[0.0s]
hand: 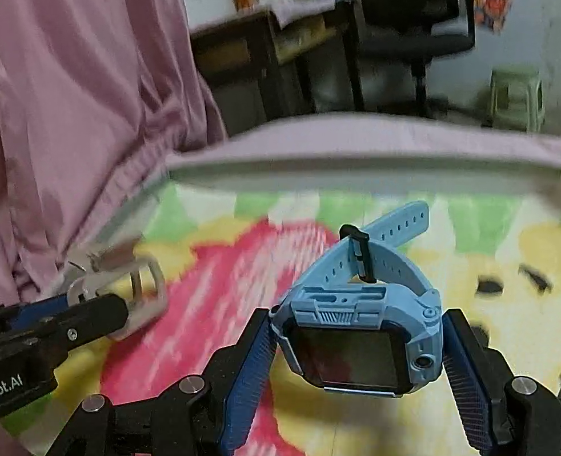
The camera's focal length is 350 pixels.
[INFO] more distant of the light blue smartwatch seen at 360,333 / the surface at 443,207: the surface at 443,207
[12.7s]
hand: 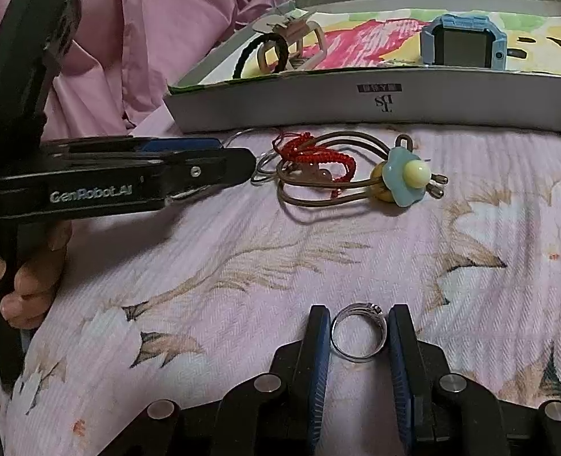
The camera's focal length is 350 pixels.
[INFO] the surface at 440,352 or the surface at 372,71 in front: the surface at 440,352
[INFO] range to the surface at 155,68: 67 centimeters
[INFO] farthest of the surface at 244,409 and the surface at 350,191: the surface at 350,191
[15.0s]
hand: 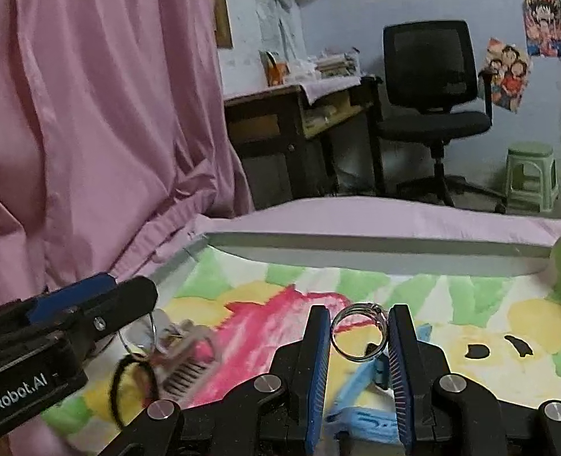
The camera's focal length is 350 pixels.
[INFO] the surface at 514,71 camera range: 144 centimeters
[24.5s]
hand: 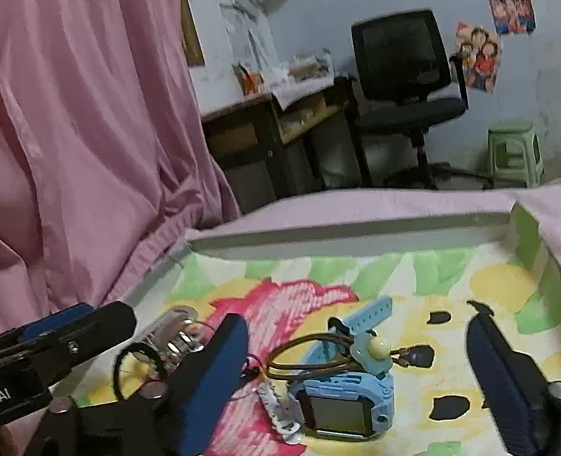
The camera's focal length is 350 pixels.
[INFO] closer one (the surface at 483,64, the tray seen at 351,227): the tray seen at 351,227
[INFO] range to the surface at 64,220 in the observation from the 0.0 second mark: 58 centimeters
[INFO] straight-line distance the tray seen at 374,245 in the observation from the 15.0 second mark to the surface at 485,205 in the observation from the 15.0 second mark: 155 centimeters
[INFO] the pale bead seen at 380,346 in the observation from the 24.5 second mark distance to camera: 16 centimeters
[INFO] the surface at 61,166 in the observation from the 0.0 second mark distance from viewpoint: 59 centimeters
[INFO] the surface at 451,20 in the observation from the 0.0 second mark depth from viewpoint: 129 centimeters
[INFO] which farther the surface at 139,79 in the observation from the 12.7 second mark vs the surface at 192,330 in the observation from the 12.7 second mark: the surface at 139,79 in the observation from the 12.7 second mark
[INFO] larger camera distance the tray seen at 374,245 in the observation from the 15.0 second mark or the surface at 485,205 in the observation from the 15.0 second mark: the surface at 485,205 in the observation from the 15.0 second mark
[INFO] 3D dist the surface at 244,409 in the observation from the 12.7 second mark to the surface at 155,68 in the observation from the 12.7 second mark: 76 centimeters
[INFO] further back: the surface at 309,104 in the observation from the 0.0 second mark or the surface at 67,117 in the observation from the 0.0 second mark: the surface at 309,104 in the observation from the 0.0 second mark
